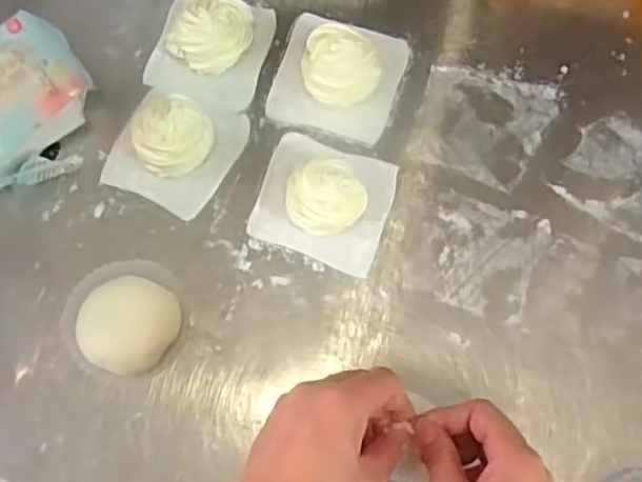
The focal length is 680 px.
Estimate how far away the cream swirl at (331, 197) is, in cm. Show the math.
Opposite edges: (285, 197), (368, 197)
True size ≈ 6.3 cm
Size in the image = 368 - 285 = 83 px
Depth = focal length * true size / size in the image = 680 * 6.3 / 83 = 51.6 cm
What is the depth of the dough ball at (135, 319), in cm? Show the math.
Opposite edges: (75, 324), (181, 324)
True size ≈ 8.0 cm
Size in the image = 181 - 75 = 106 px
Depth = focal length * true size / size in the image = 680 * 8.0 / 106 = 51.3 cm
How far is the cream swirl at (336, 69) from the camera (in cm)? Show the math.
Opposite edges: (339, 23), (339, 106)
True size ≈ 6.8 cm
Size in the image = 106 - 23 = 83 px
Depth = focal length * true size / size in the image = 680 * 6.8 / 83 = 55.7 cm
